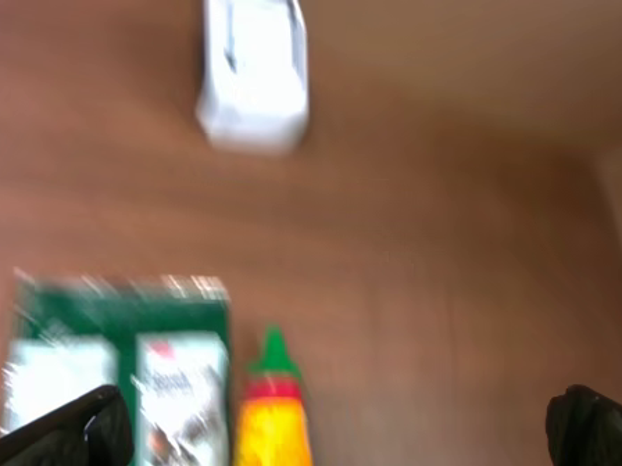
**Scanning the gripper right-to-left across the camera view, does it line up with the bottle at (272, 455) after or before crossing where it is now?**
After

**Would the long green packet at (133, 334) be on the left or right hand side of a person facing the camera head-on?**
Right

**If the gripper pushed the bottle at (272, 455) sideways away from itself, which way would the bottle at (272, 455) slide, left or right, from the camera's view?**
Left

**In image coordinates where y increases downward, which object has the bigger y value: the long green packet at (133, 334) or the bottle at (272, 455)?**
The bottle

